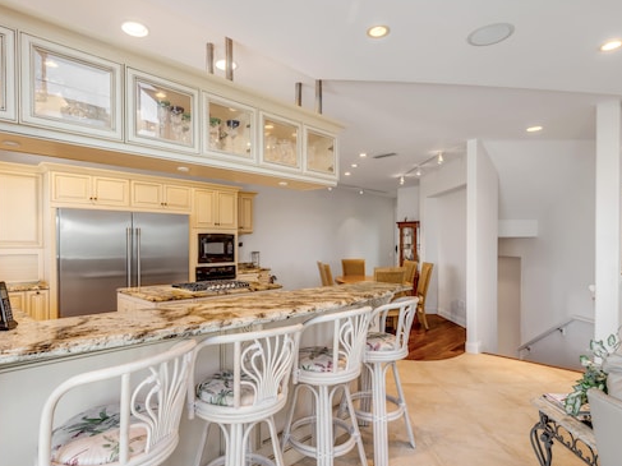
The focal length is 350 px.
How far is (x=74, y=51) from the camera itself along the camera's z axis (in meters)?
1.56

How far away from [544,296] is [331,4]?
541 centimetres

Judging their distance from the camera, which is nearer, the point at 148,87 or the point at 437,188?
the point at 148,87

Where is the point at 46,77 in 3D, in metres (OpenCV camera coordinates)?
(-1.16, -0.68, 1.49)

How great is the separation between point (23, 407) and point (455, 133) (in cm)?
458

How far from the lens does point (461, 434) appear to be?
8.05 ft

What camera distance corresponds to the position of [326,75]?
8.32ft

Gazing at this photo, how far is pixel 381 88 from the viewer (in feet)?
9.83

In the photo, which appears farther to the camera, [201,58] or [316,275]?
[316,275]

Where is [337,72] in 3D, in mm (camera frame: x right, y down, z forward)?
(182, -1124, 2492)

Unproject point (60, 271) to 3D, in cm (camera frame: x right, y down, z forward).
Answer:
(-259, 40, 344)

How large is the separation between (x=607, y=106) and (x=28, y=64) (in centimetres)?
440

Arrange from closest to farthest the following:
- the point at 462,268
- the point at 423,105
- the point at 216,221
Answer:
the point at 423,105 < the point at 216,221 < the point at 462,268

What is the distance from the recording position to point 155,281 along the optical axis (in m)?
4.12

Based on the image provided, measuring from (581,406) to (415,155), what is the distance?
4021 millimetres

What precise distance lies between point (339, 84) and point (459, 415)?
281cm

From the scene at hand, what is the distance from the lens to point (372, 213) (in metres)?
8.79

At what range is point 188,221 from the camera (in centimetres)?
454

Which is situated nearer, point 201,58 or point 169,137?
point 169,137

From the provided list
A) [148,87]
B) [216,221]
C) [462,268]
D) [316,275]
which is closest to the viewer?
[148,87]

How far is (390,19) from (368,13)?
13 centimetres

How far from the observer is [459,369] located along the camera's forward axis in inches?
150

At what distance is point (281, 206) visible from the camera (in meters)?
6.65
